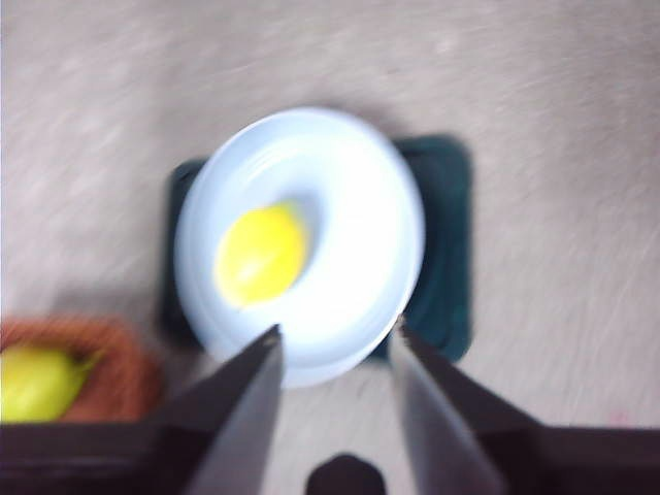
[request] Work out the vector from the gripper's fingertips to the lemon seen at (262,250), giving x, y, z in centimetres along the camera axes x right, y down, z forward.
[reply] (-5.1, -2.7, 18.2)
